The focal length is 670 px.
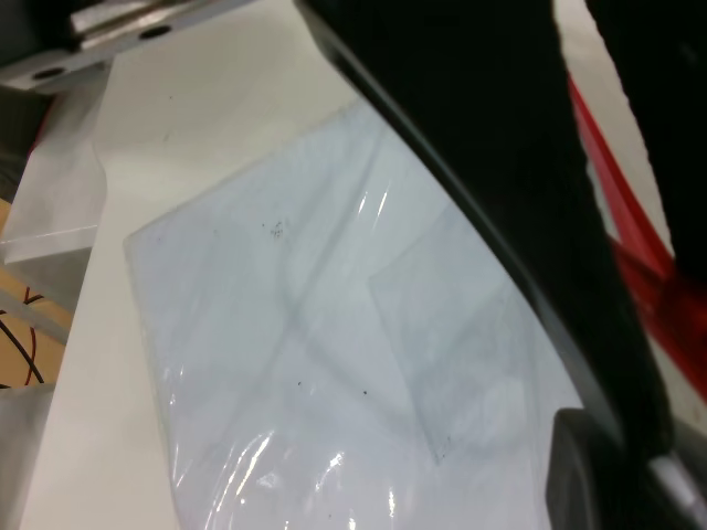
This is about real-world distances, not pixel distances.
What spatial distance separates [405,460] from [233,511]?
0.245 feet

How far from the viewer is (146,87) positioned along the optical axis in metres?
0.457

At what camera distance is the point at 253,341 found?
0.312 metres

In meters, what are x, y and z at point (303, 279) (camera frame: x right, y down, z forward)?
(-0.021, 0.004, 0.319)

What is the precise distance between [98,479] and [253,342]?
9.4 cm

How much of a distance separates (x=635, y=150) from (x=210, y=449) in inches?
8.69

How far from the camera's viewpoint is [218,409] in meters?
0.300

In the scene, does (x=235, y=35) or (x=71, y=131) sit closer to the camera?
(x=235, y=35)

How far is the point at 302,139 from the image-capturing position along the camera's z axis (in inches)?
14.54

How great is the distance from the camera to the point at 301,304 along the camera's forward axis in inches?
12.26

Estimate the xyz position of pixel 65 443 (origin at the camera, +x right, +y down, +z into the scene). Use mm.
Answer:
(-137, 84, 331)

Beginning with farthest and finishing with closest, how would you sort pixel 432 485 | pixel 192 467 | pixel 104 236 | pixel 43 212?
pixel 43 212 > pixel 104 236 > pixel 192 467 > pixel 432 485

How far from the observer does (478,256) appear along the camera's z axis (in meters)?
0.290

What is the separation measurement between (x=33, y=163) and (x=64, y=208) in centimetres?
15.5

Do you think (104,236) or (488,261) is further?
(104,236)

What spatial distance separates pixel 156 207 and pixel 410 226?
0.165m

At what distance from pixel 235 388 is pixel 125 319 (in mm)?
91

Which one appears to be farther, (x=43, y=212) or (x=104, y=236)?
(x=43, y=212)

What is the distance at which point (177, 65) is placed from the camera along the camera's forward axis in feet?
1.491

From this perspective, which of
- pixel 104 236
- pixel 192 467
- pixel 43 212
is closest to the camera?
pixel 192 467

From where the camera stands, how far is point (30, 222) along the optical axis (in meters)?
0.997

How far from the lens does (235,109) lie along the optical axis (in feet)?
1.334

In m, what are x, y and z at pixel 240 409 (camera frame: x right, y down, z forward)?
(-0.047, 0.061, 0.295)
